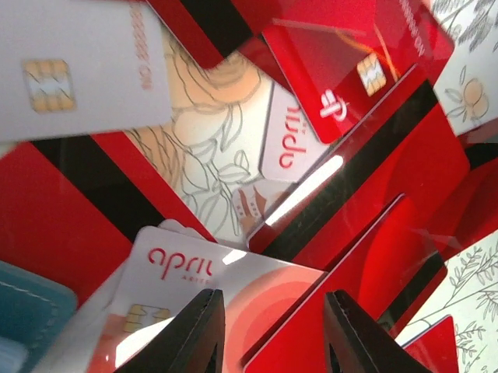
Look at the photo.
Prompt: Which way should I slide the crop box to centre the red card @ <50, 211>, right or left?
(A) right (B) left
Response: B

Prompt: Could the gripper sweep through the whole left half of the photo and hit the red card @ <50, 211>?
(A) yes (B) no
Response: A

